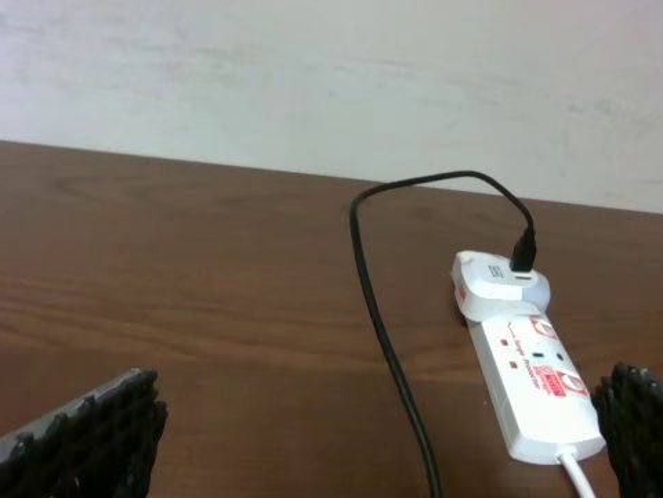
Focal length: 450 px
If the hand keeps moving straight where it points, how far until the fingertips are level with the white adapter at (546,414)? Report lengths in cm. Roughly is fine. 14
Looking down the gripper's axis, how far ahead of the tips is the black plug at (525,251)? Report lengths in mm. 268
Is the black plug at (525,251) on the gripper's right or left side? right
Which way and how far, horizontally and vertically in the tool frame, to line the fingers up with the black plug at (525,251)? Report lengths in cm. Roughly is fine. 13 right; 9 down
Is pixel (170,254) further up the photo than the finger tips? yes
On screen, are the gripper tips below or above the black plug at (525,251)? below
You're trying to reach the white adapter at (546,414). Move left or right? right
